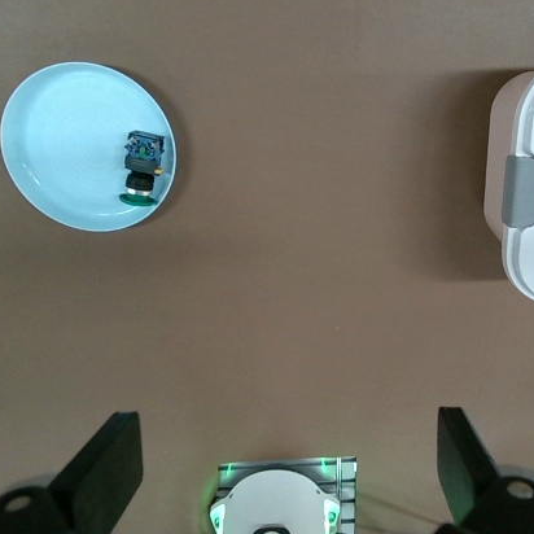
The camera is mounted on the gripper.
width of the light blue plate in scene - 18.4 cm
